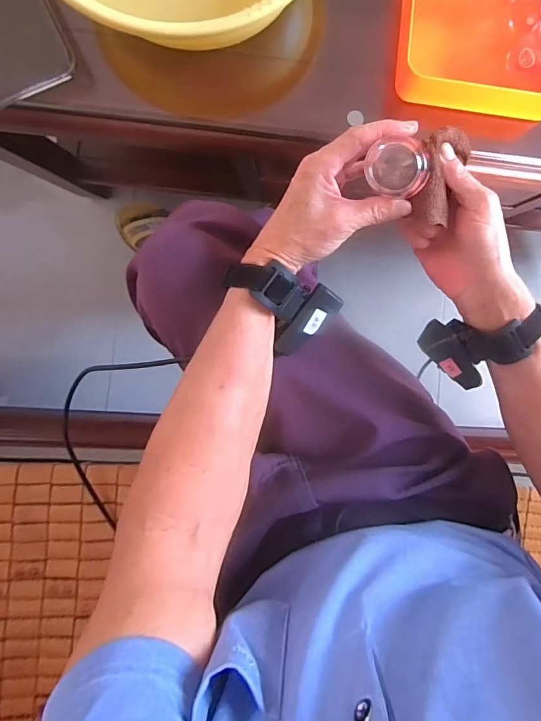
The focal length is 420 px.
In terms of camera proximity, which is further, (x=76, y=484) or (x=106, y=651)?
(x=76, y=484)

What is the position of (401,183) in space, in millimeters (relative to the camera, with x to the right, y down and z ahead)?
(105, -143, 300)

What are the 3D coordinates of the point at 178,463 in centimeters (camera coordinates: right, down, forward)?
(-6.1, 6.4, 34.9)

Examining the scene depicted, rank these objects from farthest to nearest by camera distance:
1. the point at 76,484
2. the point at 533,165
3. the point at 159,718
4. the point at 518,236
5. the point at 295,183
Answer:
the point at 518,236, the point at 76,484, the point at 533,165, the point at 295,183, the point at 159,718

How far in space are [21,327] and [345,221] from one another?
1145 mm

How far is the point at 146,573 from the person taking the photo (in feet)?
1.098

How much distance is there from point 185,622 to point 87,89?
19.62 inches

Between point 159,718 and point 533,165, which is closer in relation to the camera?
point 159,718

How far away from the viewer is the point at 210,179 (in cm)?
95.6

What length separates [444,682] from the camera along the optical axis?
255 mm

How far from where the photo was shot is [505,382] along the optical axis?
0.364m

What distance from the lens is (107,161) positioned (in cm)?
83.9

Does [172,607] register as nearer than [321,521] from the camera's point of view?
Yes

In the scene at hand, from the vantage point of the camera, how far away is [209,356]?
360 mm

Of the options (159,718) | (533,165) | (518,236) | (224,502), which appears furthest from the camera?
(518,236)

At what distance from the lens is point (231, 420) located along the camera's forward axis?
0.360 m

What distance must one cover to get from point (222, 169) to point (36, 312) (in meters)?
0.662

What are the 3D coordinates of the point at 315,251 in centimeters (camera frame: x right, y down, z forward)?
(3.8, -9.4, 33.1)

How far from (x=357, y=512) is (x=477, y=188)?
0.315 metres

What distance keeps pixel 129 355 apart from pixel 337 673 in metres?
0.842

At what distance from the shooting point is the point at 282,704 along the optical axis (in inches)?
11.29

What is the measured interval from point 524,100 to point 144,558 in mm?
542

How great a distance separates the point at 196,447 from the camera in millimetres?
352
